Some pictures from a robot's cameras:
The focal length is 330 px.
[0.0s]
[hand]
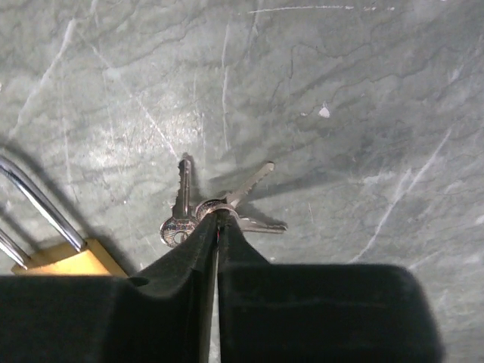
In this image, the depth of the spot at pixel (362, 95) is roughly 0.128 meters.
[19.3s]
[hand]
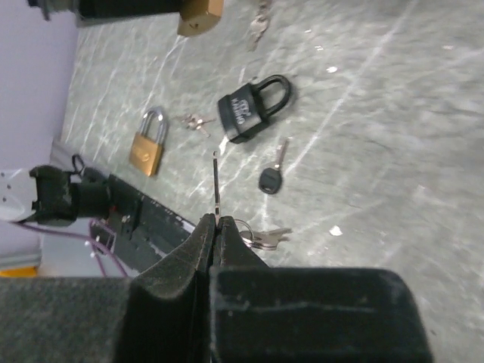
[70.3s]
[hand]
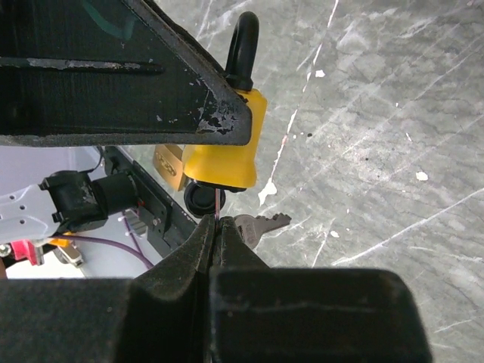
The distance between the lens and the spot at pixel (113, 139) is 0.104 meters.
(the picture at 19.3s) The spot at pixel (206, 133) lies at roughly 0.439 meters from the camera.
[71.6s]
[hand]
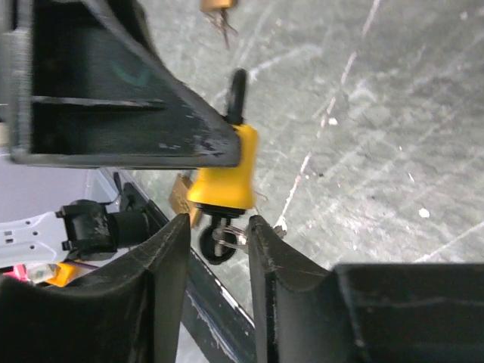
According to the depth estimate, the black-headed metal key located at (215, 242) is 0.181 meters from the camera.
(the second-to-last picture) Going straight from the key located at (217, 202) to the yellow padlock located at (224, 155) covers 0.062 meters.
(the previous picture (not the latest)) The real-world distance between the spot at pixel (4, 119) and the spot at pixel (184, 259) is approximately 0.068 meters.
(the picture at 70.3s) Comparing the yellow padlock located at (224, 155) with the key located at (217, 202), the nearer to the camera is the yellow padlock.
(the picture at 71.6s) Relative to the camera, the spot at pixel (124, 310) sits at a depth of 0.063 meters.
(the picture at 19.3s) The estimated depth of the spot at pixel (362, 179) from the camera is 0.307 meters.
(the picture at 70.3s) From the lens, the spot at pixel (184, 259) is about 0.090 meters away.
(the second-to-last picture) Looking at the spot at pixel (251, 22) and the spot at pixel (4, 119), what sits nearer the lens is the spot at pixel (4, 119).
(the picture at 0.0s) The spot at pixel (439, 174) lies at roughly 0.147 meters from the camera.
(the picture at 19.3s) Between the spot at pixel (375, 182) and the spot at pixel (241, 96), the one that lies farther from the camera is the spot at pixel (241, 96).
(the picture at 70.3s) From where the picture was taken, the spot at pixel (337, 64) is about 0.259 meters away.
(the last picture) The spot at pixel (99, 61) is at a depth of 0.129 meters.
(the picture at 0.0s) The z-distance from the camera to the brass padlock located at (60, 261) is 0.171 meters.
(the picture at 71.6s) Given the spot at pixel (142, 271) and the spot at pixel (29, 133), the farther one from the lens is the spot at pixel (29, 133).
